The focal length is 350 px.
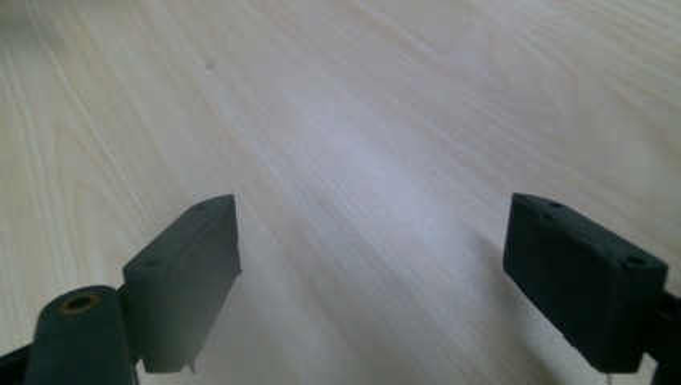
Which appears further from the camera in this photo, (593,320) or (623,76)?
(623,76)

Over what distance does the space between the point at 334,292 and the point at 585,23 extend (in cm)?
15.3

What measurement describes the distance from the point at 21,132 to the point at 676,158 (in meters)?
0.284

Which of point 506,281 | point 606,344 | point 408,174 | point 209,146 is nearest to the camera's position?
point 606,344

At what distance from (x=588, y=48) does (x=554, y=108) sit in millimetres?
34

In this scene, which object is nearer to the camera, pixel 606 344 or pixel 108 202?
pixel 606 344

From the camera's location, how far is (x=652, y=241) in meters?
0.108

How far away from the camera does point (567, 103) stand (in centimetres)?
13.3

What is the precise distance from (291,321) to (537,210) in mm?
81

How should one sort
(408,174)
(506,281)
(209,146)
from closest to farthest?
(506,281) < (408,174) < (209,146)

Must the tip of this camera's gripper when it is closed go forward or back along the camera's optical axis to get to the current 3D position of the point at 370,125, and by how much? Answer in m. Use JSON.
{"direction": "forward", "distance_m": 0.031}

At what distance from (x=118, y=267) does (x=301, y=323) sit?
77 millimetres

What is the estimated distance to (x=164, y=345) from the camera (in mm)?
64

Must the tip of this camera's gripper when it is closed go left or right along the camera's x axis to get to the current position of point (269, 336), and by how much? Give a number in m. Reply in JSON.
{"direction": "left", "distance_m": 0.032}

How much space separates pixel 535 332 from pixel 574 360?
0.037ft

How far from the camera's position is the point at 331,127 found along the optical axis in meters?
0.146

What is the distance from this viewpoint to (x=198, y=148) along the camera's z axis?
153 millimetres

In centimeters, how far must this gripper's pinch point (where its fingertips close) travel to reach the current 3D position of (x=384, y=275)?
2.3

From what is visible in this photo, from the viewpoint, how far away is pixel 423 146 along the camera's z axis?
13.5cm

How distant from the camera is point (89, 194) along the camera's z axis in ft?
0.498

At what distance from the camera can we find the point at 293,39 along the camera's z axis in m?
0.172

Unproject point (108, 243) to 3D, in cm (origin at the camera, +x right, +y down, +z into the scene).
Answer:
(-9.3, 2.1, 14.0)

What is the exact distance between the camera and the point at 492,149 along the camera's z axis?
0.130 metres

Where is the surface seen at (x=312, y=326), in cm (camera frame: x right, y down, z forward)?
(-0.9, 4.4, 11.4)

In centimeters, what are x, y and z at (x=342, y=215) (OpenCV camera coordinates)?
(0.1, 0.9, 12.8)

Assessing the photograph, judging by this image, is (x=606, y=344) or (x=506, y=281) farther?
(x=506, y=281)

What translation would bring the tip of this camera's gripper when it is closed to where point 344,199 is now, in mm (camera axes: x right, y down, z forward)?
(-7, -4, 19)
